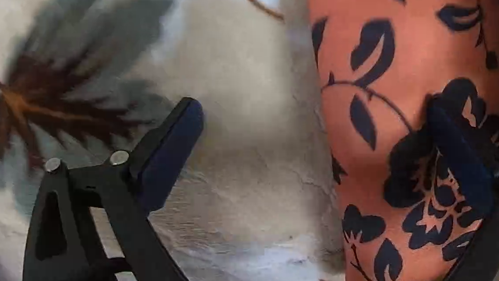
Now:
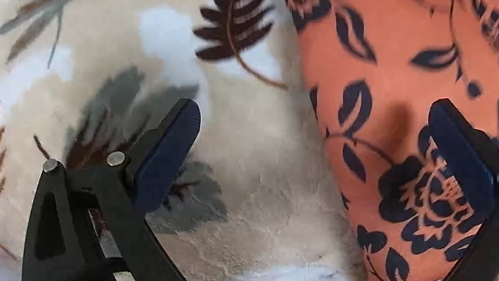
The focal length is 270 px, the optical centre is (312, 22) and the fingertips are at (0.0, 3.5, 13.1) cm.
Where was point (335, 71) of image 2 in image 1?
[354, 3]
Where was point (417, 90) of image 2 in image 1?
[441, 47]
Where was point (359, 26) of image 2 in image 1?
out of view
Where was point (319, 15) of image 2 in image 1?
out of view
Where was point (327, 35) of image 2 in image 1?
out of view
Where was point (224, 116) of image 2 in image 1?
[200, 39]
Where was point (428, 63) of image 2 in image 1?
[455, 18]
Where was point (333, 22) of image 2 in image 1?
out of view
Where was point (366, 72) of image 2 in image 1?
[392, 11]
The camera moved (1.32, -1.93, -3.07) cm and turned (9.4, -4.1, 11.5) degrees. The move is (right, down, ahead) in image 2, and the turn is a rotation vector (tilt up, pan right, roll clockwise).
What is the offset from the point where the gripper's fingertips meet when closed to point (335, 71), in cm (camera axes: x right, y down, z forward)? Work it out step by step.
Match in image 1: (354, 3)
Lens distortion: small
Corrected for the turn = (354, 3) rotated by (-9.4, 4.1, -11.5) degrees = (374, 37)
Parallax in x = 374 - 335 = 39 px
Pixels from centre = 374 - 312 = 62 px
Depth = (focal length × move right - pixels from centre × move ahead) / parallax = (270 × 1.32 - 62 × (-3.07)) / 39 = (356.4 - (-190.34)) / 39 = 546.74 / 39 = 14.0 cm
Right of the camera = (x - centre x) × depth / focal length = (335 - 312) × 14.0 / 270 = 1.2 cm
Down from the camera = (y - centre y) × depth / focal length = (71 - 22) × 14.0 / 270 = 2.5 cm
Offset = (right, down, depth) - fingertips = (1.2, 2.5, 14.0) - (0.0, 3.5, 13.1) = (1.2, -1.0, 0.9) cm
If I closed now, would that point be between the fingertips? maybe
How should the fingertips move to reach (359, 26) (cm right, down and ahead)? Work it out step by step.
Match in image 1: out of view, so can't triangulate
Depth ≈ 14.8 cm
Right of the camera = (x - centre x) × depth / focal length = (359 - 312) × 14.8 / 270 = 2.6 cm
Down from the camera = (y - centre y) × depth / focal length = (26 - 22) × 14.8 / 270 = 0.2 cm
Offset = (right, down, depth) - fingertips = (2.6, 0.2, 14.8) - (0.0, 3.5, 13.1) = (2.6, -3.3, 1.7) cm
If I closed now, would that point be between the fingertips? no
